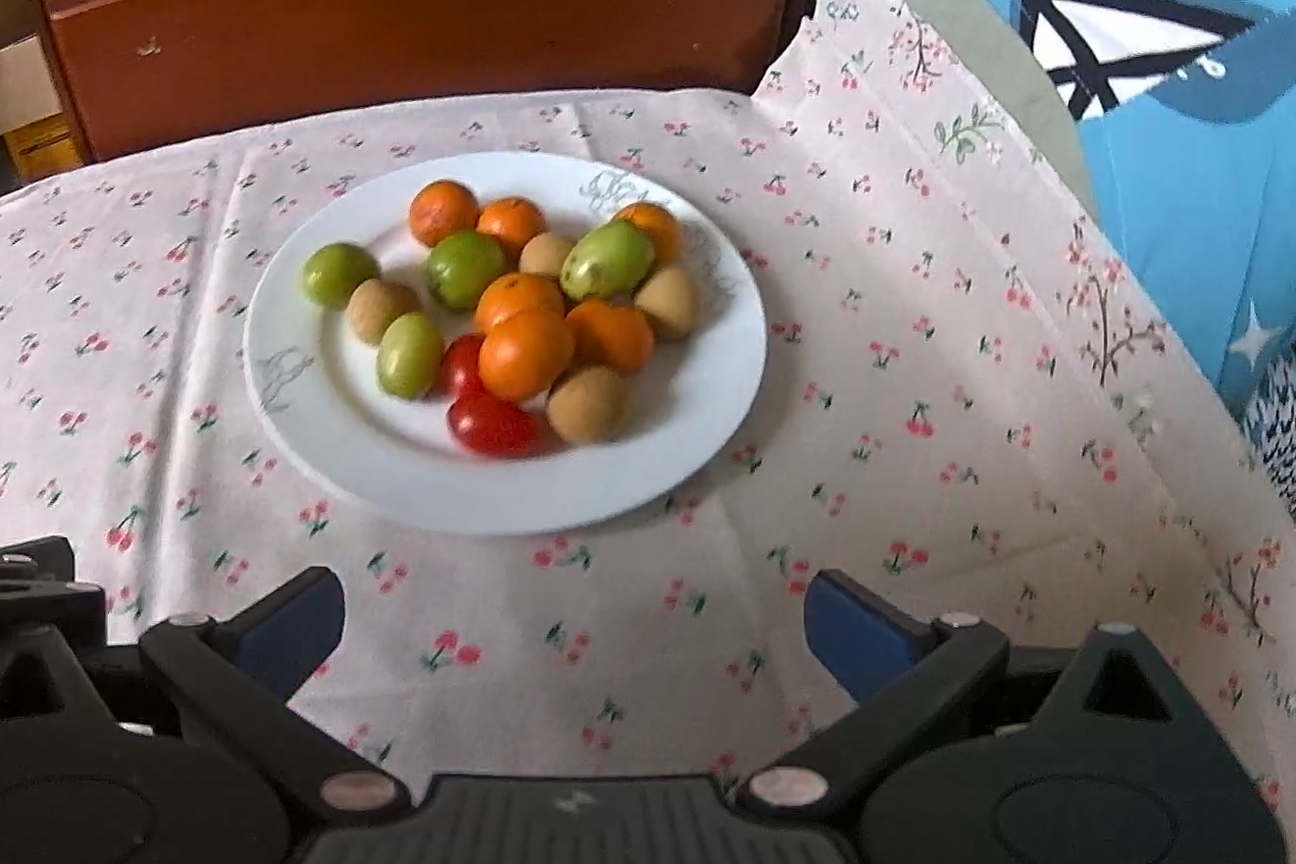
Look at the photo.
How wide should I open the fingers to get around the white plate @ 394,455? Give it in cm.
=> Something like 20.1cm.
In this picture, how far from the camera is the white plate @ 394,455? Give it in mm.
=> About 241mm.
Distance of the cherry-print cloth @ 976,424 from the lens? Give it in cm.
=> 27.0cm from the camera.
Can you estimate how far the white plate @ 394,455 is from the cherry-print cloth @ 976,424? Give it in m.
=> Around 0.230m, point to point.
